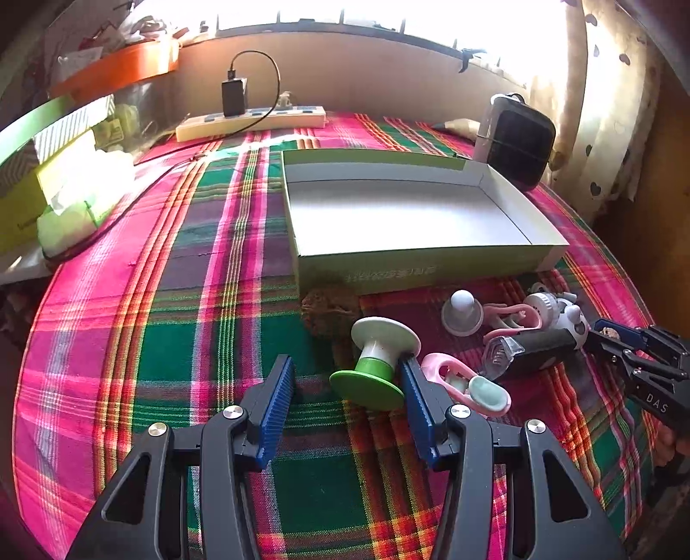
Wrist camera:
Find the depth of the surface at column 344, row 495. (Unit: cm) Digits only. 9.0
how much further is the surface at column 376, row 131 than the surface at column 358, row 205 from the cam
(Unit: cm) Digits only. 17.3
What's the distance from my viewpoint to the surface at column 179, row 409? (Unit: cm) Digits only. 10.3
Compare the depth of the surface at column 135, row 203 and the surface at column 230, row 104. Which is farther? surface at column 230, row 104
